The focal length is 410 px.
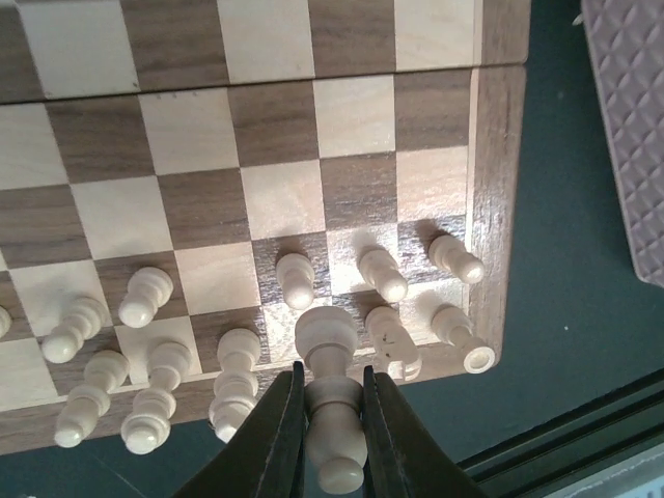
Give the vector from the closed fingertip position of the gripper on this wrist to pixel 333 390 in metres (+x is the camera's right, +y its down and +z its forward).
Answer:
(-0.001, -0.005, -0.014)

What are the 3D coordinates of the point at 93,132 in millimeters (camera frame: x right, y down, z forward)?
(-84, -42, 141)

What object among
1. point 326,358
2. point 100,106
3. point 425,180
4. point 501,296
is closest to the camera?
point 326,358

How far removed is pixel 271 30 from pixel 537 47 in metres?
0.122

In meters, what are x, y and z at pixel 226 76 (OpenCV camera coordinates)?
(-0.038, -0.062, 0.142)

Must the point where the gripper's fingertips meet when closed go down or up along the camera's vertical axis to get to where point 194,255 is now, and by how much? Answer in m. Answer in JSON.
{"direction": "up", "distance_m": 0.032}

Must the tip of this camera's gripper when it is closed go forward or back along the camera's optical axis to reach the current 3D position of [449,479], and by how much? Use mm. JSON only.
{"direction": "back", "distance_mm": 45}

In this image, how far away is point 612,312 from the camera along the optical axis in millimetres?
241

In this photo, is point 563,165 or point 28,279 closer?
point 28,279

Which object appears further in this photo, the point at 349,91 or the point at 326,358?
the point at 349,91

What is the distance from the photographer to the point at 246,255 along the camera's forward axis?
0.166 metres

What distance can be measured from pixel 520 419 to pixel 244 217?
219mm

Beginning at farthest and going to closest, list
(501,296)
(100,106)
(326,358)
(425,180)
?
(501,296) → (425,180) → (100,106) → (326,358)

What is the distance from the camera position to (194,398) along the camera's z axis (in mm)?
186

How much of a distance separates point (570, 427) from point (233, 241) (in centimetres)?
25.1

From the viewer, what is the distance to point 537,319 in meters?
0.233

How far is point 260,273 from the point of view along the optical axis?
17.0cm

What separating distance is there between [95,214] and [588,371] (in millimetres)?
284

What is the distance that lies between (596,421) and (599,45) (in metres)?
0.232

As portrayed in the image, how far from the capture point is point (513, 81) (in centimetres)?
15.9

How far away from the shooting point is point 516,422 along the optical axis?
0.846 feet

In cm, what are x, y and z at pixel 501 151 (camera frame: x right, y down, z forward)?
(7.0, -4.2, 16.9)

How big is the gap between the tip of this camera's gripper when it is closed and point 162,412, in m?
0.077

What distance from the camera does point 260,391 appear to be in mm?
190

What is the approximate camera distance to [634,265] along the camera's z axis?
0.226m

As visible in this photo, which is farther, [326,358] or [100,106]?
[100,106]

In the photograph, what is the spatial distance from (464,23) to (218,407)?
0.163 metres
